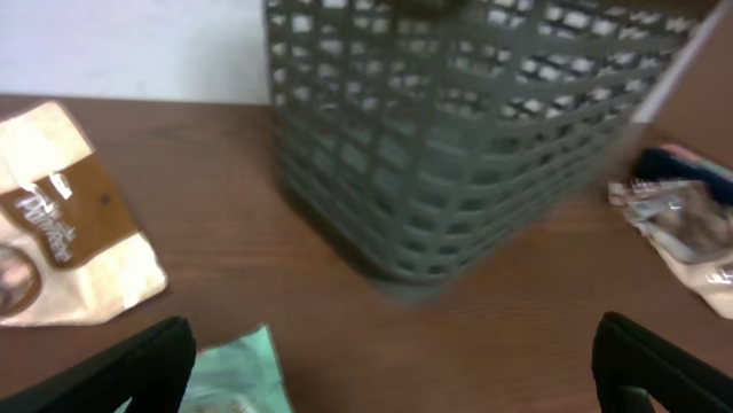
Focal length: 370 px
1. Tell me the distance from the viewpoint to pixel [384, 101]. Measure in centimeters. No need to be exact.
~23 centimeters
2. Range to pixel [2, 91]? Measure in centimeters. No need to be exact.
~47 centimeters
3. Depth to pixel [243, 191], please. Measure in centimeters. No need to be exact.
~40 centimeters
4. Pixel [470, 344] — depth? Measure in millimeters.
~298 millimeters
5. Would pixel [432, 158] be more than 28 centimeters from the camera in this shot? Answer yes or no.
no
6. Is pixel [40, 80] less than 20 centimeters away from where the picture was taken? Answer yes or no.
no
